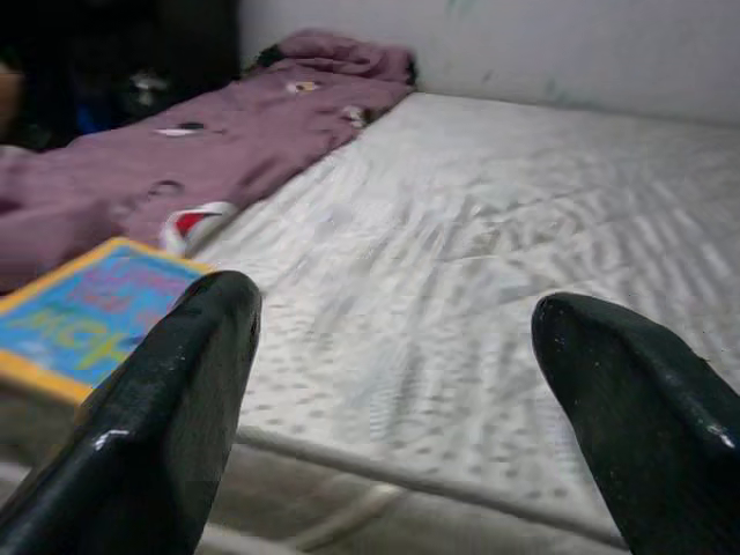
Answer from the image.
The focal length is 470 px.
Q: Which is further off, the point at <409, 289> or the point at <466, 185>? Use a full sentence.
A: Between the point at <466, 185> and the point at <409, 289>, the one that lies farther from the camera is the point at <466, 185>.
Q: am i right that the point at <451, 501> is further from camera than the point at <207, 475>
Return a boolean.
A: True
Q: Give me the range from the camera to the point at <356, 335>. Use a full sentence.
A: Looking through the camera, the point at <356, 335> is about 42.7 centimeters away.
Q: Pick the nearer of the point at <612, 468> and the point at <420, 212>. Use a full sentence.
A: Depth-wise, of the point at <612, 468> and the point at <420, 212>, the nearer is the point at <612, 468>.
Q: Can you measure the point at <207, 475> to the point at <466, 185>? Use a full sentence.
A: The point at <207, 475> and the point at <466, 185> sit about 74.3 centimeters from each other.
Q: What's the as-the-crow-flies distance from the point at <420, 212> to the point at <451, 501>? Use a full sentence.
A: The 3D distance between the point at <420, 212> and the point at <451, 501> comes to 44.4 centimeters.
